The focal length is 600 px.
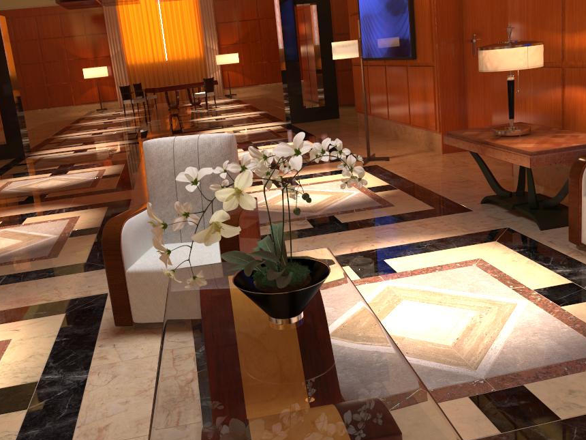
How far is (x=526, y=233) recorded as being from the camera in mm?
4193

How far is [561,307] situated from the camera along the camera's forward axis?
10.1ft

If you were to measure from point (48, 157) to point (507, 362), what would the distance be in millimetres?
9592

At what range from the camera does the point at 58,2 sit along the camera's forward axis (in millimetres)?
15967

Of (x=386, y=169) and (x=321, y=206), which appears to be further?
(x=386, y=169)

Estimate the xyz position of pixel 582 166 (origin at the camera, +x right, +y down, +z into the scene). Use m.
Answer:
(1.73, -0.32, 3.62)

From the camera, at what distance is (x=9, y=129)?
10.7 meters

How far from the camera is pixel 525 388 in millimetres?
2434

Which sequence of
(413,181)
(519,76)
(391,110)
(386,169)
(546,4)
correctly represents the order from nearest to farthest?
(546,4), (519,76), (413,181), (386,169), (391,110)

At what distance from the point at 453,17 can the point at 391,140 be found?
218 cm

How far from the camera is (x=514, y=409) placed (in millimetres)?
2310

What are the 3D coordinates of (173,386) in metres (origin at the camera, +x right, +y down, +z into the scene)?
(-0.34, 0.47, 1.75)

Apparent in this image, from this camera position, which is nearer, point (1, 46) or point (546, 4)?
point (546, 4)

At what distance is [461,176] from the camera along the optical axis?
6035 mm

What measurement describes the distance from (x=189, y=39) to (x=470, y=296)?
66.6 ft

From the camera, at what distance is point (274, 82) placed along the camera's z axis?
2286 centimetres

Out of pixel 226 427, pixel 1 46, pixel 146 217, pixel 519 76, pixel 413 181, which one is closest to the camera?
pixel 226 427

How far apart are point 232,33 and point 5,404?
2089 cm

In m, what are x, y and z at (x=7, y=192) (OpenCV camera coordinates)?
(-3.61, -0.35, 7.60)

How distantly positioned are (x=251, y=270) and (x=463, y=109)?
233 inches

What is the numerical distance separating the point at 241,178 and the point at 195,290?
2.41 ft

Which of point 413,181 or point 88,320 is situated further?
point 413,181

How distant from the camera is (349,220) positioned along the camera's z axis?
16.2 feet
